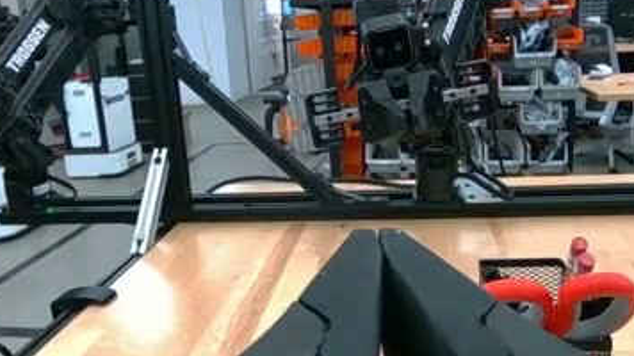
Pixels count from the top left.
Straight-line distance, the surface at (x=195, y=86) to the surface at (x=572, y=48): 1.85 m.
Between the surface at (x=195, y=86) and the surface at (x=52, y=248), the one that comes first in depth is the surface at (x=195, y=86).
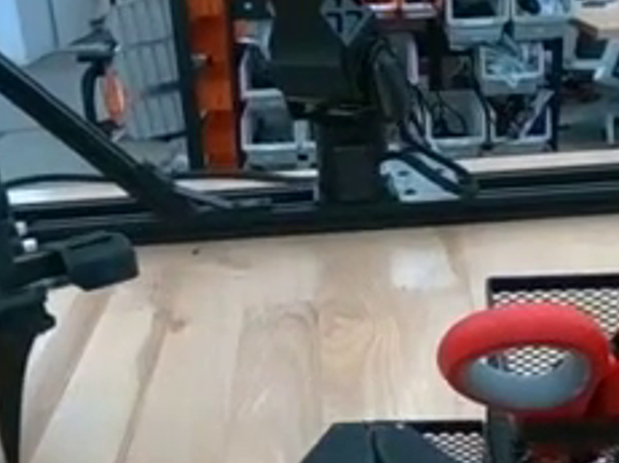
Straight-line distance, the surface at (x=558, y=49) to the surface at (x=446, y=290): 1.88 m.
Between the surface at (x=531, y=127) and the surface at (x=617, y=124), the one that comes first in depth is the surface at (x=531, y=127).
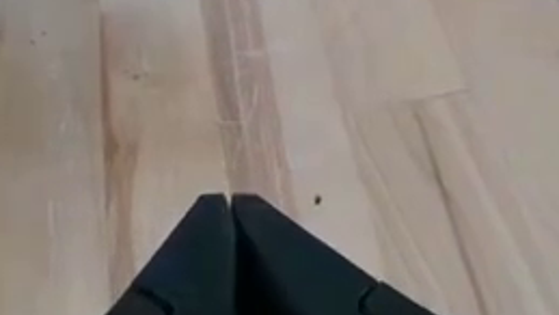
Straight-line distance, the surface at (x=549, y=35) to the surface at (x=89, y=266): 0.19 m.
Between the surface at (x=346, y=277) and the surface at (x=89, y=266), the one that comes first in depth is the surface at (x=346, y=277).
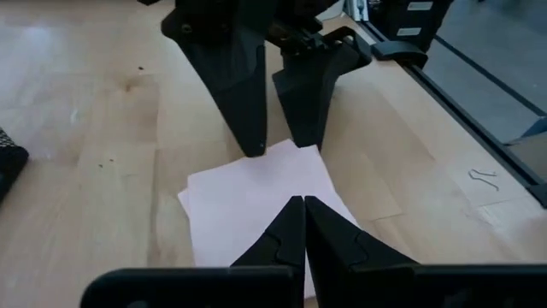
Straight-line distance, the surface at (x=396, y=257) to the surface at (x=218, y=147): 0.15 m.
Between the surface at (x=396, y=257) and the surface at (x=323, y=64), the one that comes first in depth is the surface at (x=396, y=257).
